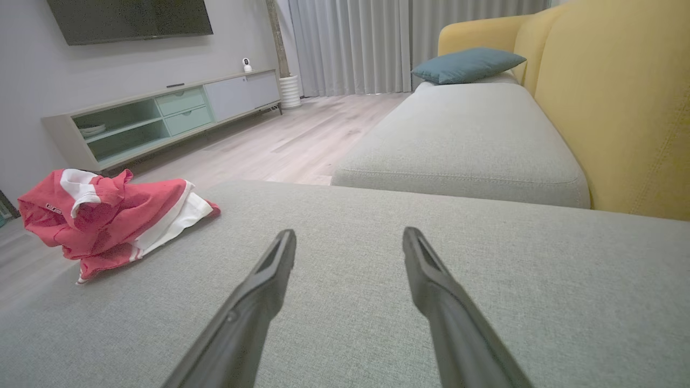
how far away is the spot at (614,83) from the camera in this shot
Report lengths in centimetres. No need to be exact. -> 49 cm
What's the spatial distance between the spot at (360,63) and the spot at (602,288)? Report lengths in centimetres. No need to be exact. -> 400 cm
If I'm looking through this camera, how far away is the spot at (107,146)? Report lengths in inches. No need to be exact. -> 72 in
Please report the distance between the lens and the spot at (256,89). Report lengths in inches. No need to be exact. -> 110 in
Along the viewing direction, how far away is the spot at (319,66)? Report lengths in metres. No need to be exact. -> 3.86 m
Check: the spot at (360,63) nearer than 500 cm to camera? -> yes
